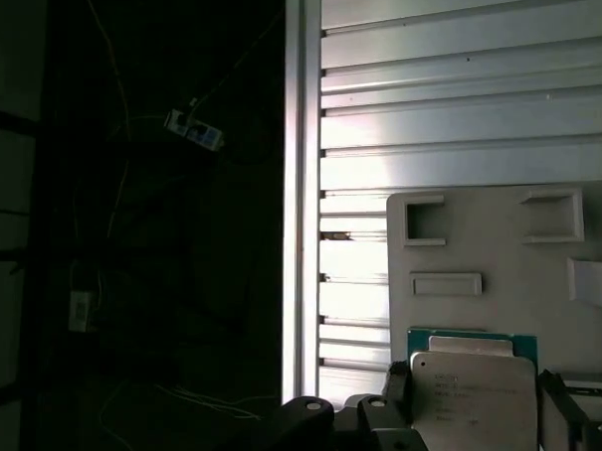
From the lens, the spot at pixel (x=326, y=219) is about 0.366 metres away.
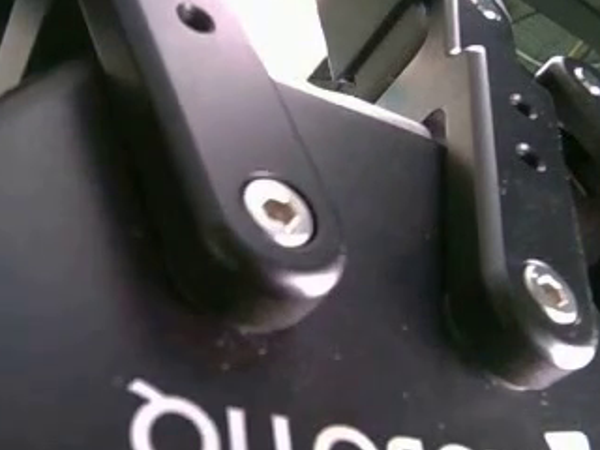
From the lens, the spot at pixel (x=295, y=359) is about 0.075 metres away.
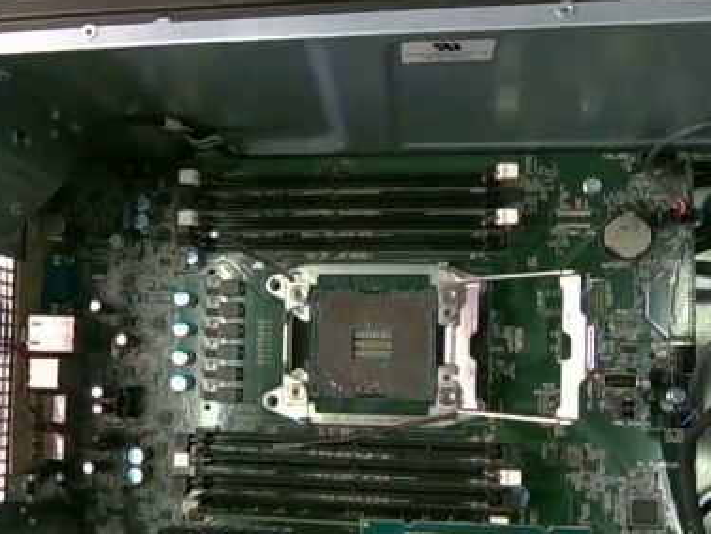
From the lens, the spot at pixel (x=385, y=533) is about 0.160 metres away.
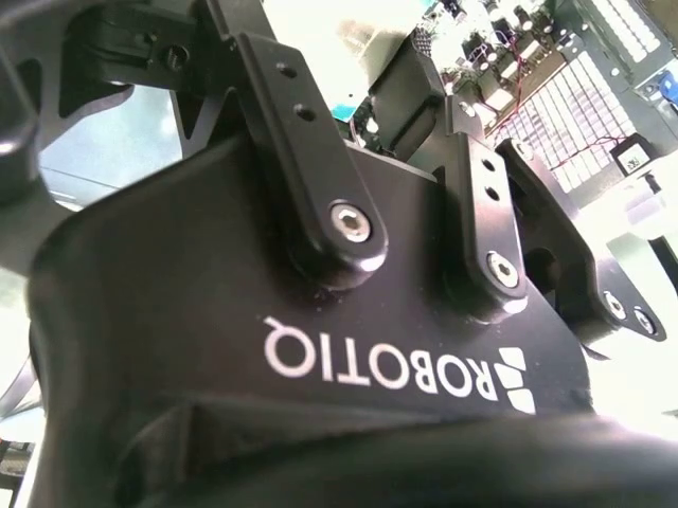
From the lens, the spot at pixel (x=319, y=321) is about 0.070 metres away.
